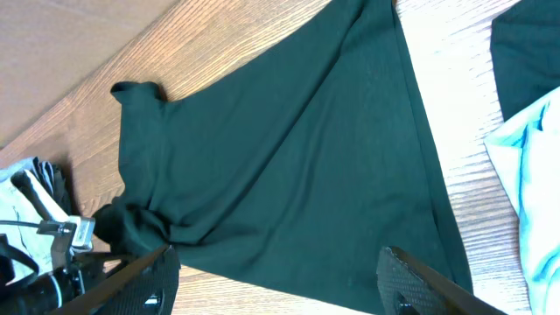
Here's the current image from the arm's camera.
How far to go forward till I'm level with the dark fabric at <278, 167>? 28.2 centimetres
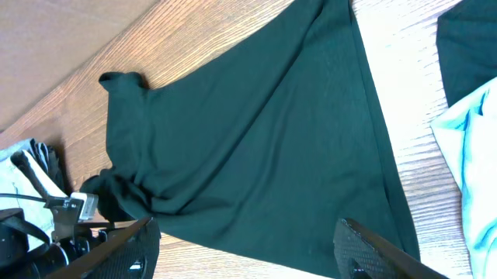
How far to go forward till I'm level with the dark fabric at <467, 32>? 21.6 centimetres
